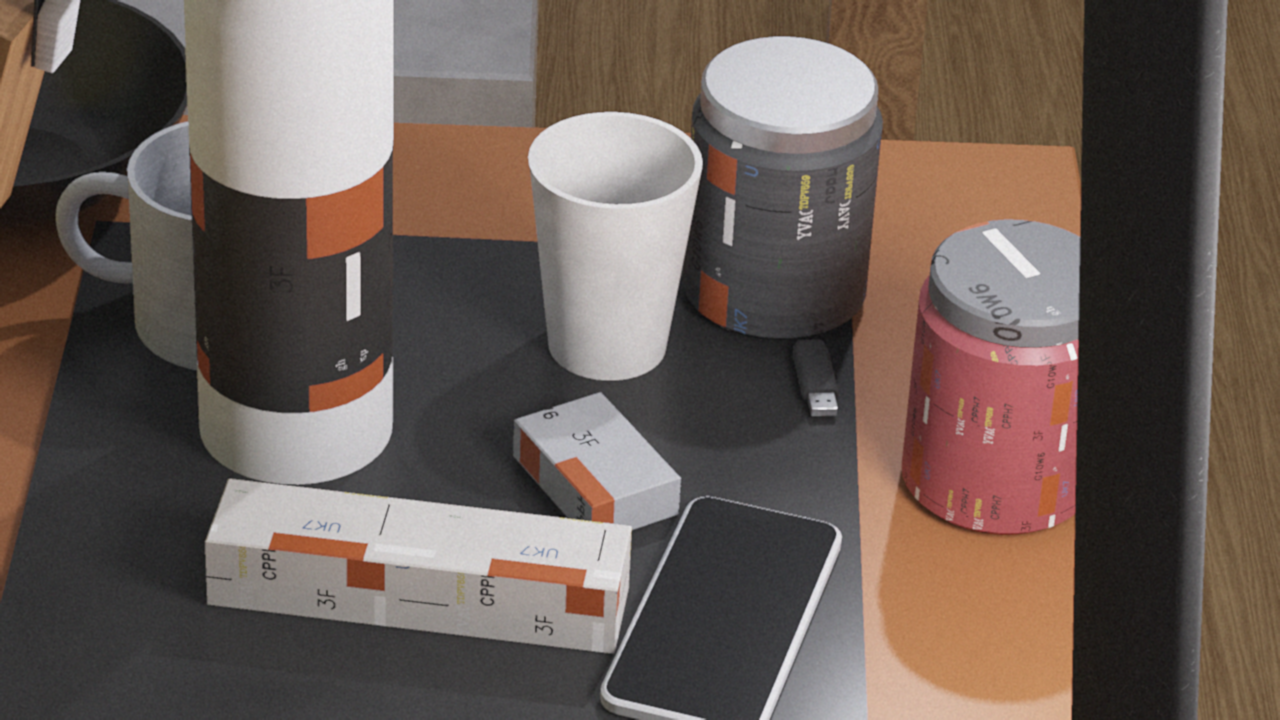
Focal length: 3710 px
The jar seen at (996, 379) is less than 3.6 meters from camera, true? Yes
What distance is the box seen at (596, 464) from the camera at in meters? I'd say 1.65 meters.
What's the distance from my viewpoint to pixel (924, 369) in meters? About 1.63 meters from the camera.
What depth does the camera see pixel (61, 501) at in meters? 1.65 meters or so.
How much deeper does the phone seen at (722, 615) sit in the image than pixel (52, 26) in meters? 0.22 meters, approximately.
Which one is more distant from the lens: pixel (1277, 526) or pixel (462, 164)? Pixel (1277, 526) sits farther back.
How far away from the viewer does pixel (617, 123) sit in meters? 1.73 meters.
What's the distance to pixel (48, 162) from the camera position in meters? I'd say 1.86 meters.
